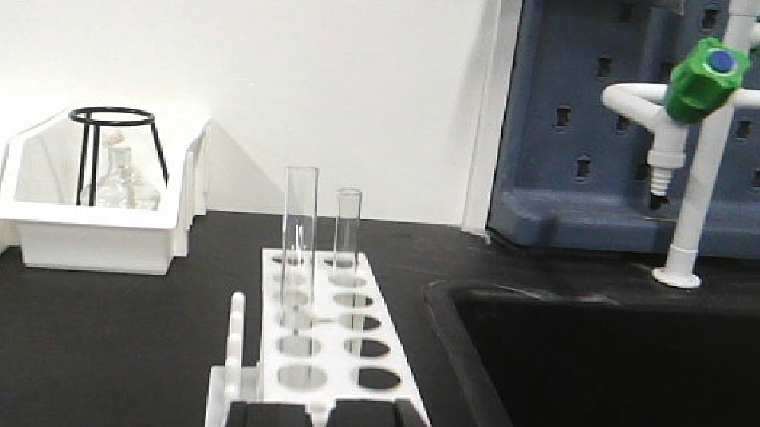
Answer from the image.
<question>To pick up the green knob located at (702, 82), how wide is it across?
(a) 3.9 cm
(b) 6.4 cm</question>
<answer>a</answer>
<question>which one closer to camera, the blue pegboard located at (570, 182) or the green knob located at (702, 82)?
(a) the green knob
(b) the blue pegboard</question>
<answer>a</answer>
